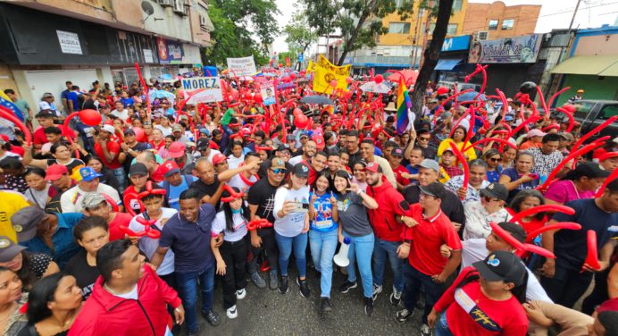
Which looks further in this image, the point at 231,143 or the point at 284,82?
the point at 284,82

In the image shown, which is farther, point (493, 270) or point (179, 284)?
point (179, 284)

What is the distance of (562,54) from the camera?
16125mm

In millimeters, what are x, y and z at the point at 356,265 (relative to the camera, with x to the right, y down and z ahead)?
(723, 1479, 3988)

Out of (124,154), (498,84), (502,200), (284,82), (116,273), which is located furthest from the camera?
(498,84)

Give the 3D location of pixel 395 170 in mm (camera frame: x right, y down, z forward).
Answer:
(1361, 35, 4164)

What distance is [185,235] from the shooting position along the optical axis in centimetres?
259

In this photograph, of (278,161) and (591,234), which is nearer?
(591,234)

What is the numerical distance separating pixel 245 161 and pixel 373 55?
40943mm

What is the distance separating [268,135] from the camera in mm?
6305

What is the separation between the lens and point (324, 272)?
3.33m

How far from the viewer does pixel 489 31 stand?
3466cm

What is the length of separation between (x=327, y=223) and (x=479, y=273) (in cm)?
171

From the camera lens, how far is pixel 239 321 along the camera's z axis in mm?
3201

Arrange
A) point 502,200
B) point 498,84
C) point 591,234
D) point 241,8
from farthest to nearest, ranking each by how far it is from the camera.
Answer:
point 241,8 > point 498,84 > point 502,200 > point 591,234

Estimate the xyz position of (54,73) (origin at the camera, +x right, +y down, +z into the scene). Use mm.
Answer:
(-9379, -3478, 9734)

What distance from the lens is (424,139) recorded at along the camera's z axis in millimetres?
4707

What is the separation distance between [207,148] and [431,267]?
3.73 m

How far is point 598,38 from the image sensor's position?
14.6 m

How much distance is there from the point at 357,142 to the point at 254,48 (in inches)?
1367

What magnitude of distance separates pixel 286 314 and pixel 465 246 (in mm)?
2224

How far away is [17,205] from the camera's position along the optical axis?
2680 millimetres

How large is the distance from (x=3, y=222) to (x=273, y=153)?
142 inches
